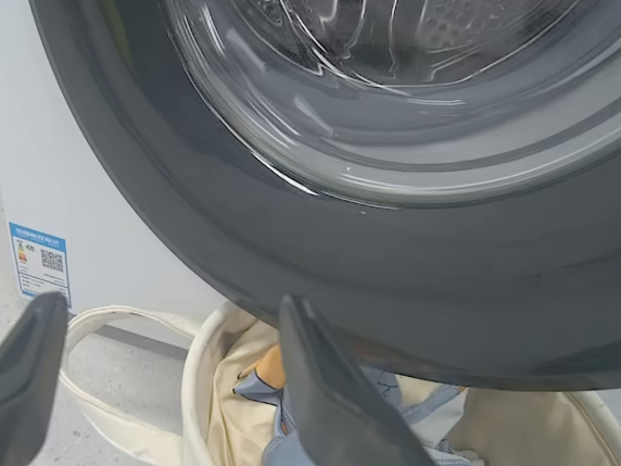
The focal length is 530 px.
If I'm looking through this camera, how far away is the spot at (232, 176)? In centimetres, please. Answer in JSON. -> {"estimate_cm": 39.6}
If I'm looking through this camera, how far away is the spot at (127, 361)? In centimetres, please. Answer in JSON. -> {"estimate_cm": 59.6}
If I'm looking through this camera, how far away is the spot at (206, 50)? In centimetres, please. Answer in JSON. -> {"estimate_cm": 38.5}
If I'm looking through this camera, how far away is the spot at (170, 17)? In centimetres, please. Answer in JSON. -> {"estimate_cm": 36.7}
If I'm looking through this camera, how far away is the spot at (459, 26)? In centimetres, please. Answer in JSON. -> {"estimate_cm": 39.0}
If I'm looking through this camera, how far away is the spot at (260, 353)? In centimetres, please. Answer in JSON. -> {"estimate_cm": 41.4}
